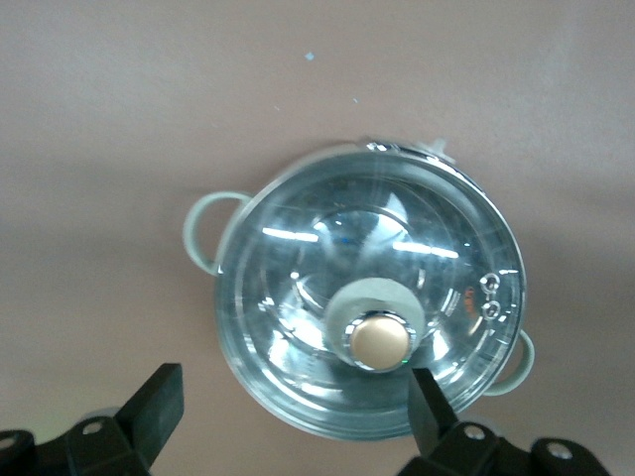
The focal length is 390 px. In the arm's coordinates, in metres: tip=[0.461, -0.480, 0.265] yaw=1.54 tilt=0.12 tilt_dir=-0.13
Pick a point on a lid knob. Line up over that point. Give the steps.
Lid knob: at (382, 339)
Going straight down, the gripper lands at: (314, 248)
Error right in the picture: about 0.049 m
Error up in the picture: about -0.018 m
Picture right, in the arm's axes = (cos(yaw), sin(yaw)) = (cos(1.54), sin(1.54)) = (0.031, 1.000)
Picture up, in the arm's axes = (-sin(yaw), cos(yaw)) = (-1.000, 0.031)
Move = error right * picture right + error up * picture up = 0.049 * (0.031, 1.000) + (-0.018) * (-1.000, 0.031) = (0.020, 0.048) m
Target = tip + move = (0.461, -0.480) + (0.020, 0.048) = (0.481, -0.432) m
Length of the move = sqrt(0.020^2 + 0.048^2) = 0.052 m
Lined up before the move (within 0.02 m)? 0.052 >= 0.02, so no
